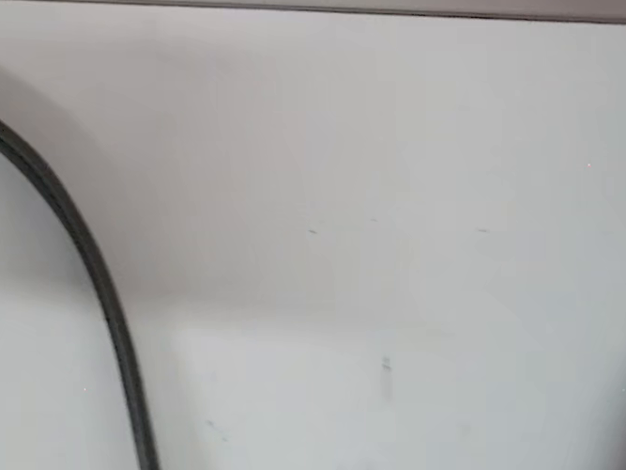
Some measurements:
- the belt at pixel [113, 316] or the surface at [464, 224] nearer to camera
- the belt at pixel [113, 316]
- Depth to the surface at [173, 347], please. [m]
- roughly 0.24 meters
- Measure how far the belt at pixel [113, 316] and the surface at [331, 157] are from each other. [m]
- roughly 0.11 meters
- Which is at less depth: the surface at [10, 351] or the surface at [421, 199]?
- the surface at [10, 351]
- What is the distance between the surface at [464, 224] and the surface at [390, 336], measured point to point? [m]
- roughly 0.05 meters
